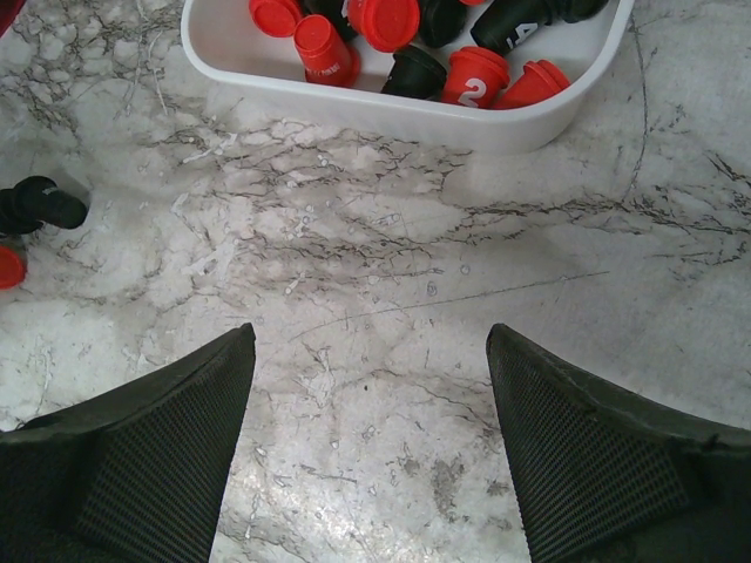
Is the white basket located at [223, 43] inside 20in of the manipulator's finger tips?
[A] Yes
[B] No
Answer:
A
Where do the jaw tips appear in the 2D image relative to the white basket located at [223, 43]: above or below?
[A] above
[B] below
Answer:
B
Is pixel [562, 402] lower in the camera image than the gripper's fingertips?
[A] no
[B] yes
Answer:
B
